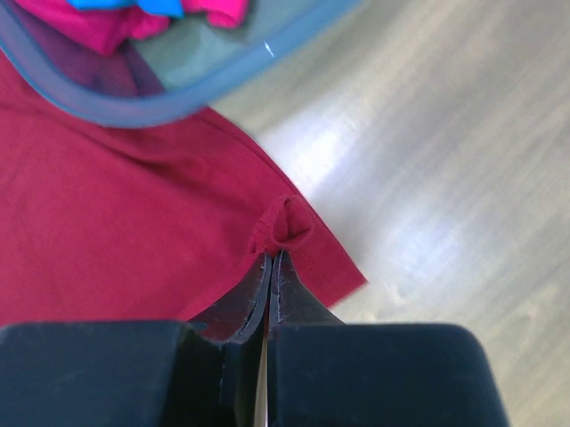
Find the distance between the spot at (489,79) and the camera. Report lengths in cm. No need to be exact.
24 cm.
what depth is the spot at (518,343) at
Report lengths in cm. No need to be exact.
24 cm.
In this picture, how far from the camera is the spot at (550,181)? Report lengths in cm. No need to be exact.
24 cm.
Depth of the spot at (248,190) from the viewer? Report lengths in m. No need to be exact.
0.25 m.
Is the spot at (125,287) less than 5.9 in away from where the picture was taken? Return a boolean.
False
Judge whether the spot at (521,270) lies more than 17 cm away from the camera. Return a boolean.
True
